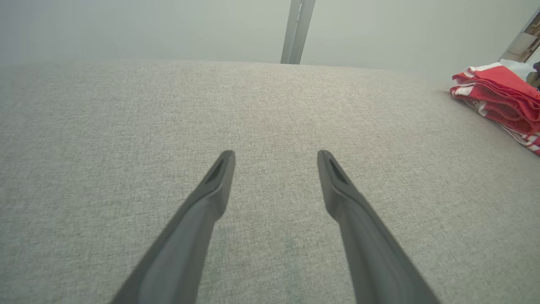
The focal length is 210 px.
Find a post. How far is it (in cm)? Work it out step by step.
Position in the image: (297, 29)
Edges: (286, 29), (307, 33)
Apparent size = sqrt((307 - 286)^2 + (33 - 29)^2) = 21 px
Actual size: about 7.0 cm
Distance = focal length * actual size / apparent size = 210 * 7.0 / 21 = 70.0 cm
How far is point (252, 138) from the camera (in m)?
0.207
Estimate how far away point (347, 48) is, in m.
0.729
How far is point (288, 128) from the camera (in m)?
0.226
